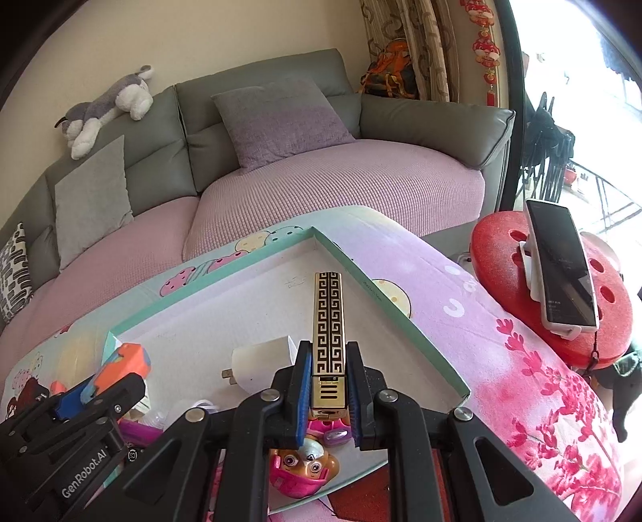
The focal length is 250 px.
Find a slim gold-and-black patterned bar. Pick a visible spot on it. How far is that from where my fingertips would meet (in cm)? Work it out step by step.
Where the fingertips would meet: pixel (327, 351), depth ≈ 12.9 cm
Slim gold-and-black patterned bar: pixel (329, 321), depth ≈ 11.8 cm
Forward = object depth − fingertip depth = 11.8 − 12.9 = -1.1 cm
Right of the fingertips ≈ 0.1 cm
Down from the fingertips ≈ -1.8 cm
Distance = √(forward² + right² + down²) = √((-1.1)² + 0.1² + (-1.8)²) = 2.1 cm
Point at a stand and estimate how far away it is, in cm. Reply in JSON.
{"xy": [535, 289], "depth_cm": 17.4}
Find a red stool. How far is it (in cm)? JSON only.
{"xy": [506, 257], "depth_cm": 24.4}
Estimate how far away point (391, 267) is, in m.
0.250
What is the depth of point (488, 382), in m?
0.141
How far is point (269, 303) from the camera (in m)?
0.240
